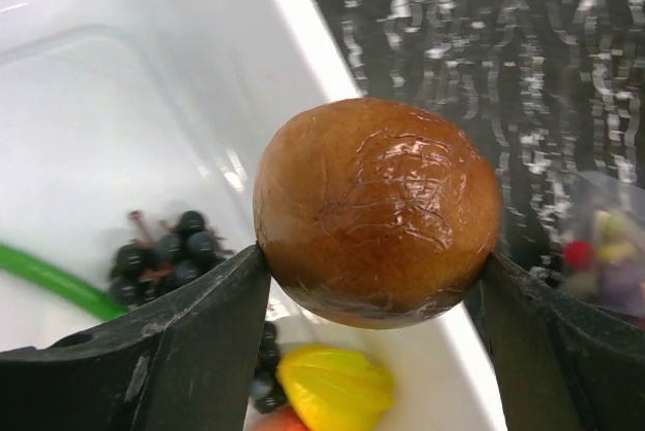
Looking at the brown roll, how wide is it? Tell me briefly.

About 72 mm, judging by the image.

The brown roll is how far from the camera? Tell me briefly.

About 112 mm from the camera.

